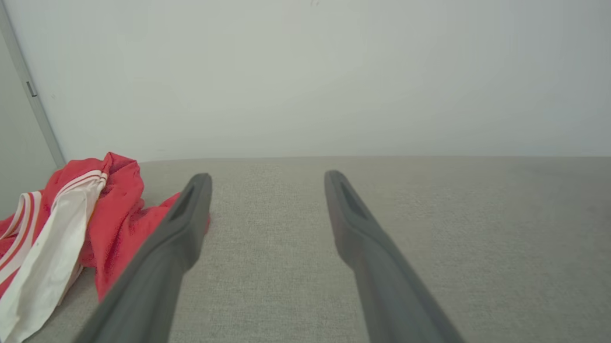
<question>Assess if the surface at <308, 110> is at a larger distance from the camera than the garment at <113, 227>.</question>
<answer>yes</answer>
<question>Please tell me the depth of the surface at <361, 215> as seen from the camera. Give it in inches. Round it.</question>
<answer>It's roughly 3 in from the lens.</answer>
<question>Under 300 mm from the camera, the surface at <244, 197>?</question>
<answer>no</answer>
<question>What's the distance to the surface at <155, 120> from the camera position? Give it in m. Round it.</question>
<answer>Depth: 0.65 m.</answer>
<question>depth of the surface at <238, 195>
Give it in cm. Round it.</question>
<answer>Depth: 38 cm.</answer>
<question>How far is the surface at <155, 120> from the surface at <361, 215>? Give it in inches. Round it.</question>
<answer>27 in or so.</answer>
